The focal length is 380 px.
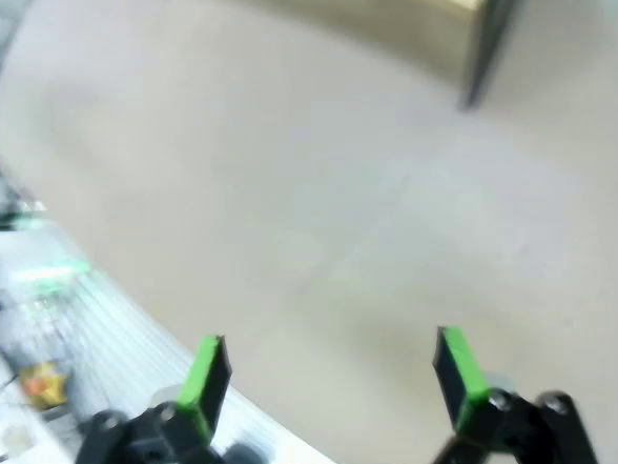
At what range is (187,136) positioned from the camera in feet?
1.300

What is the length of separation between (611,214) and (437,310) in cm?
19.3

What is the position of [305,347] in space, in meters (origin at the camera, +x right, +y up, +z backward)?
(-0.004, -0.114, -0.363)

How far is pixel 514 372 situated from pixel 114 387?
688 millimetres

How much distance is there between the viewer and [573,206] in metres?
0.283

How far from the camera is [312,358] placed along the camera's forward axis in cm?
36.1

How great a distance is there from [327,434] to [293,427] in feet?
0.124

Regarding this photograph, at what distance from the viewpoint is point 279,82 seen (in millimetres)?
362

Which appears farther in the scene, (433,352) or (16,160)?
(16,160)

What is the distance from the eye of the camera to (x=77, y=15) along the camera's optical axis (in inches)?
18.06

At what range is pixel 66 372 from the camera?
2.194 ft

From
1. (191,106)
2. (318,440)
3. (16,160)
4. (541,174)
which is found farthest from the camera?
(16,160)

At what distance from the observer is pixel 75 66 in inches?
17.98

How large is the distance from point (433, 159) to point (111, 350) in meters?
0.646

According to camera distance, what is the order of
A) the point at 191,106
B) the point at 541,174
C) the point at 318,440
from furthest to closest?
the point at 191,106 → the point at 318,440 → the point at 541,174

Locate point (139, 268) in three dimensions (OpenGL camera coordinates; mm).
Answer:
(-205, -44, -426)

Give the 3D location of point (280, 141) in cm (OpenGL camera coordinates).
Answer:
(-2.8, 8.9, -36.4)

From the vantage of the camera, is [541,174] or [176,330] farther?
[176,330]

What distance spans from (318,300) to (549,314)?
0.219 m

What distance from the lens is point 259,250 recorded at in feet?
1.231

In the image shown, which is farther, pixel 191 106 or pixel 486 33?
pixel 191 106

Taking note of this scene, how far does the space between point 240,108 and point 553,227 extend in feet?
1.072

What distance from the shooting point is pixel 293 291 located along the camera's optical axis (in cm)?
36.5
